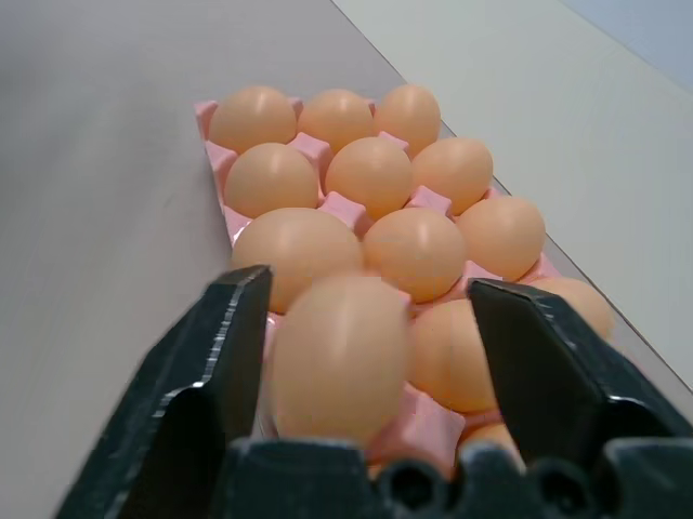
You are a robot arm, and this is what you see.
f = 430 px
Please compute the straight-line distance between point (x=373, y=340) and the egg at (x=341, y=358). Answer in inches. 0.4 inches
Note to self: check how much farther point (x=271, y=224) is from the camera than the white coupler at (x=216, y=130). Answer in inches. not in frame
